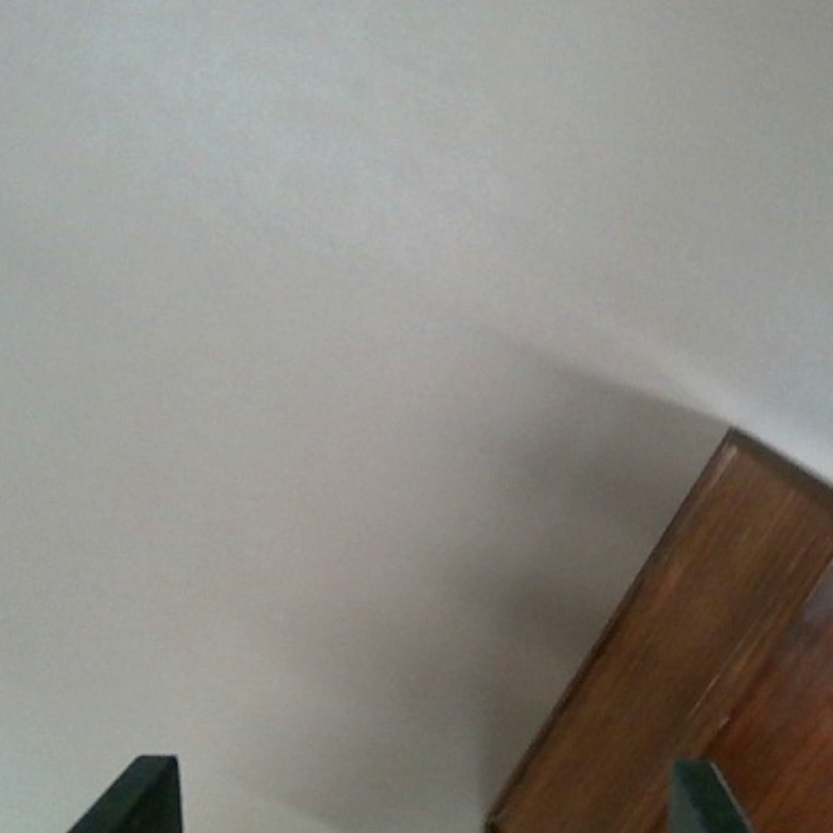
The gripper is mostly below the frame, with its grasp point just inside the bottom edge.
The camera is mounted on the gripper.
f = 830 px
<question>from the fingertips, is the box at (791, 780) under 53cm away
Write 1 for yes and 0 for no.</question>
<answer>1</answer>
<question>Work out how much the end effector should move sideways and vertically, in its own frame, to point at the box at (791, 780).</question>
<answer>right by 15.5cm, down by 9.0cm</answer>
